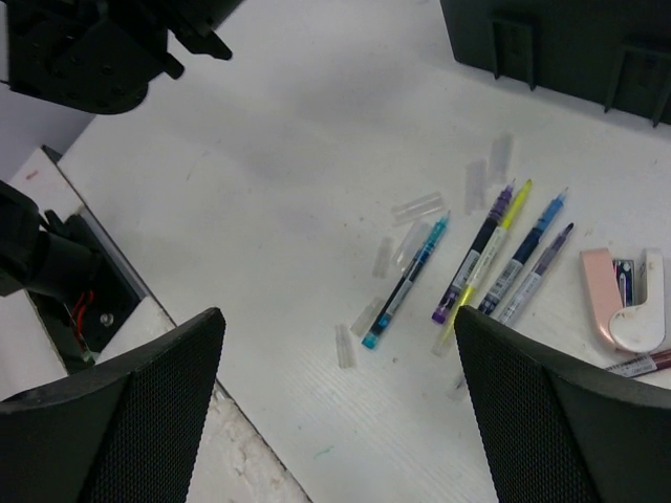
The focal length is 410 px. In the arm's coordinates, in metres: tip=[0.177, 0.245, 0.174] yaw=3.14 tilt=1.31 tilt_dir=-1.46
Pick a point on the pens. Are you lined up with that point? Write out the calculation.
Pens: pixel (474, 255)
Where the gripper would land, going straight down: (439, 369)
Gap right in the image ≈ 0.034 m
Gap up in the image ≈ 0.078 m
Image right, in the arm's axes = (cos(yaw), sin(yaw)) = (cos(3.14), sin(3.14)) = (-1.000, 0.002)
Image up, in the arm's axes = (-sin(yaw), cos(yaw)) = (-0.002, -1.000)
Move = gap right × image right + gap up × image up = 0.034 × (-1.000, 0.002) + 0.078 × (-0.002, -1.000) = (-0.034, -0.078) m
Goal = tip + move = (0.177, 0.245) + (-0.034, -0.078) = (0.143, 0.167) m
Length of the move = √((-0.034)² + (-0.078)²) = 0.085 m
Lined up (within 0.02 m)? 0.085 ≥ 0.02, so no
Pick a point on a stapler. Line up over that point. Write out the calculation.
Stapler: pixel (622, 304)
Where the gripper would land, going straight down: (439, 369)
Gap right in the image ≈ 0.114 m
Gap up in the image ≈ 0.026 m
Image right, in the arm's axes = (cos(yaw), sin(yaw)) = (cos(3.14), sin(3.14)) = (-1.000, 0.002)
Image up, in the arm's axes = (-sin(yaw), cos(yaw)) = (-0.002, -1.000)
Move = gap right × image right + gap up × image up = 0.114 × (-1.000, 0.002) + 0.026 × (-0.002, -1.000) = (-0.114, -0.026) m
Goal = tip + move = (0.177, 0.245) + (-0.114, -0.026) = (0.063, 0.219) m
Length of the move = √((-0.114)² + (-0.026)²) = 0.117 m
Already lined up (within 0.02 m)? 0.117 ≥ 0.02, so no
